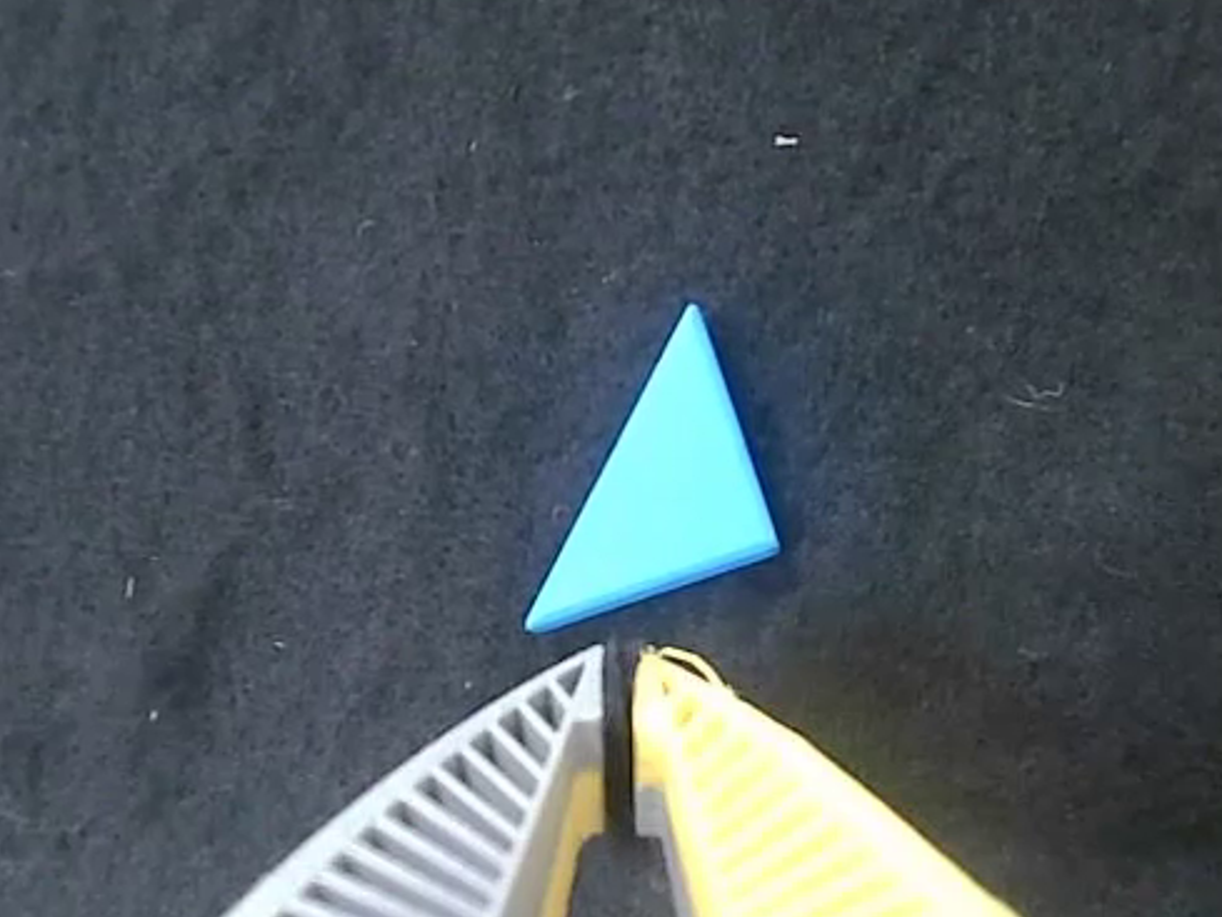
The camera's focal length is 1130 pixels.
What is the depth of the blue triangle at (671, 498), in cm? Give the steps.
Real size ≈ 2.4 cm
Edge pixels: (605, 464), (776, 552)
Apparent size = √((776 − 605)² + (552 − 464)²) = 192 px
Distance from the camera = focal length × real size / apparent size = 1130 × 2.4 / 192 = 14.1 cm
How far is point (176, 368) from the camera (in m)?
0.17
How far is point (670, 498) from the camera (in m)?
0.14
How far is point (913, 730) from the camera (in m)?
0.14
